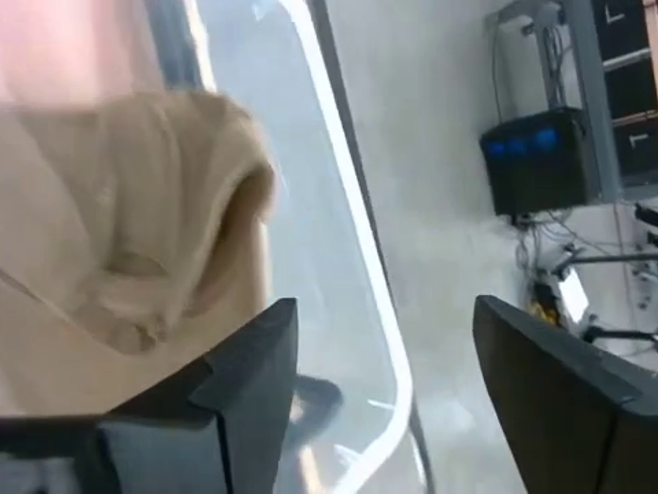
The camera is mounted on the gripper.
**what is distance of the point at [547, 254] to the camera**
Somewhere near 2.843 metres.

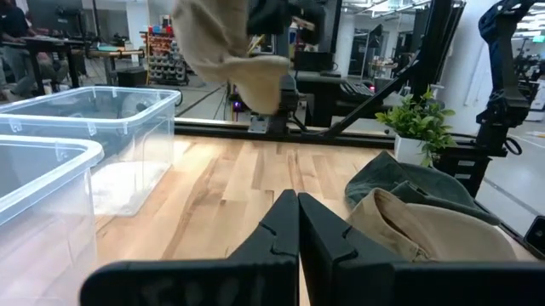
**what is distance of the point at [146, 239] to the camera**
Somewhere near 0.301 metres.

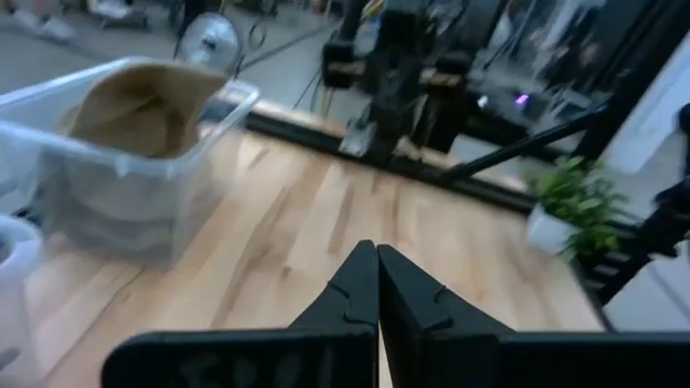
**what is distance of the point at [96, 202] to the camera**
Somewhere near 0.334 metres.

